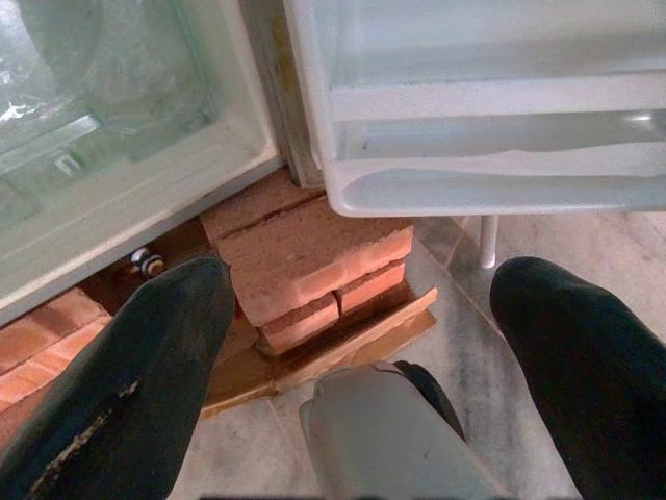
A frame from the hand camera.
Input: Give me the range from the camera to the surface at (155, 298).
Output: 7.2 centimetres
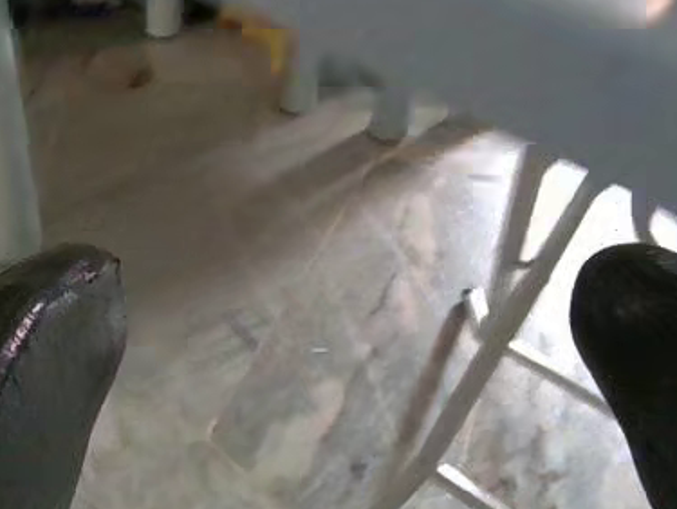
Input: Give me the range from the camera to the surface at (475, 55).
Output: 19.3 centimetres
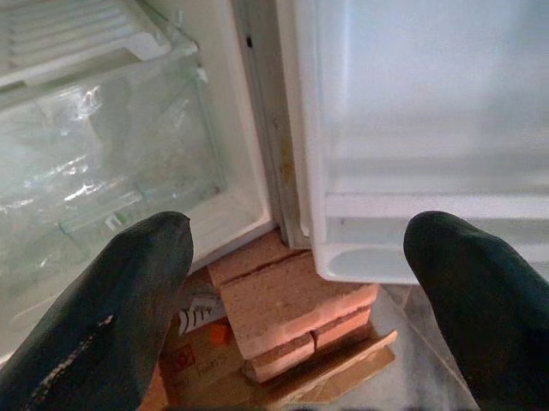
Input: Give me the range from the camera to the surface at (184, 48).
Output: 36.7 centimetres
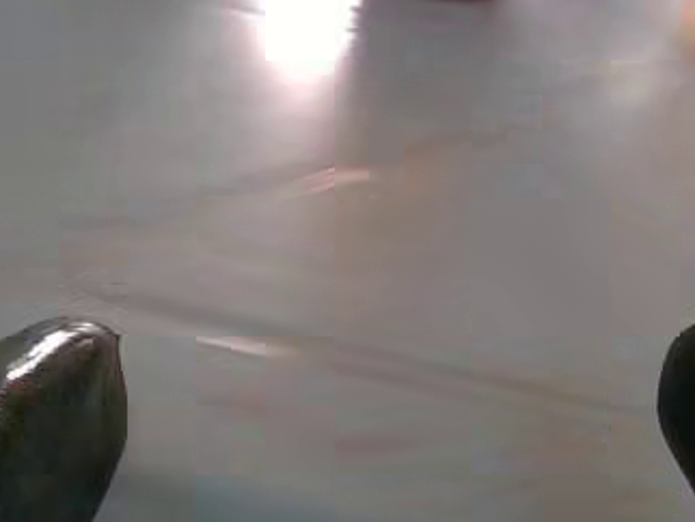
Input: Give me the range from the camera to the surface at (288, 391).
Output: 13.0 centimetres
